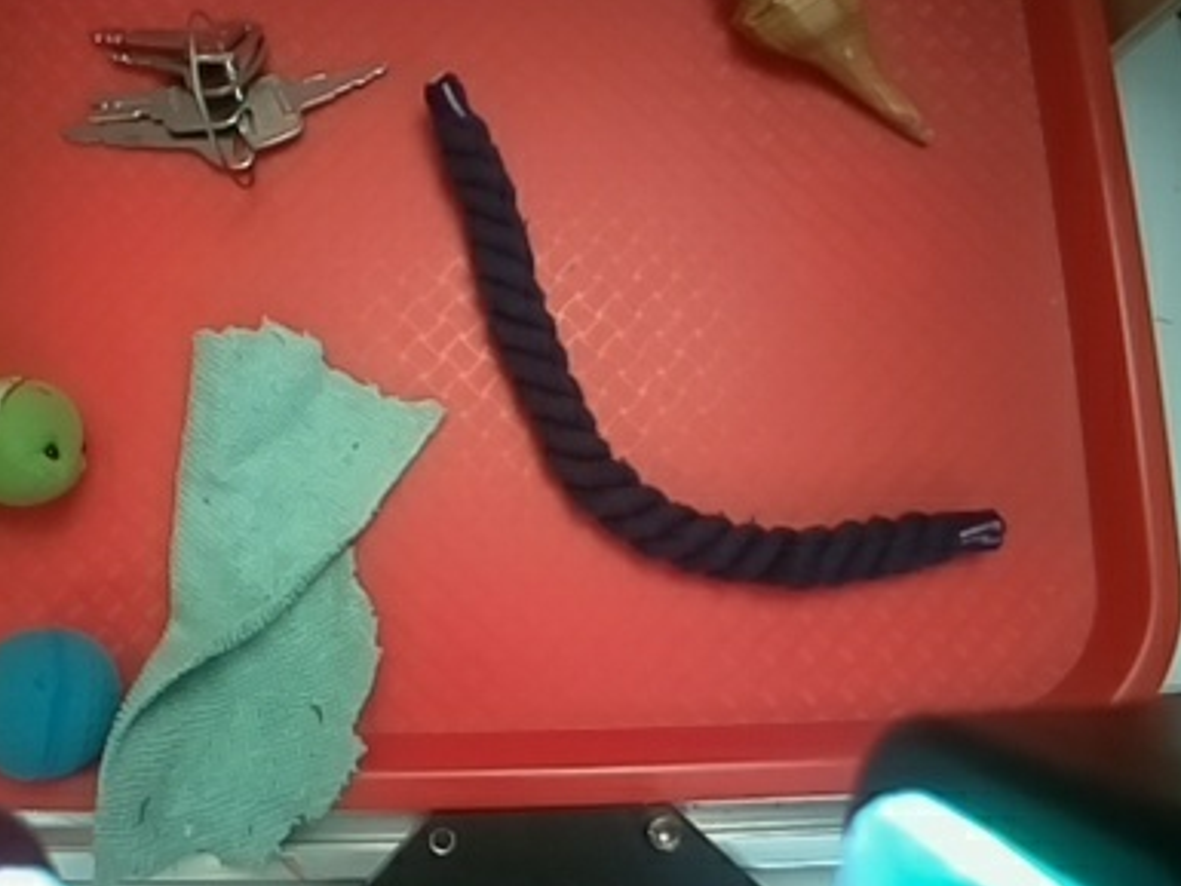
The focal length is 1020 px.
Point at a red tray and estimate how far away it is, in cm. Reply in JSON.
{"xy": [832, 636], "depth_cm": 28.4}
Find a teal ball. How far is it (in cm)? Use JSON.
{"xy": [41, 703], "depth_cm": 25.6}
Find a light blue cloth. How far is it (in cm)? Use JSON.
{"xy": [271, 602], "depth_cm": 27.7}
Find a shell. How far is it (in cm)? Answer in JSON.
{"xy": [826, 26], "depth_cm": 28.7}
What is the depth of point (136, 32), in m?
0.301
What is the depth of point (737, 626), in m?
0.284
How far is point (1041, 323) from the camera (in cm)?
29.5
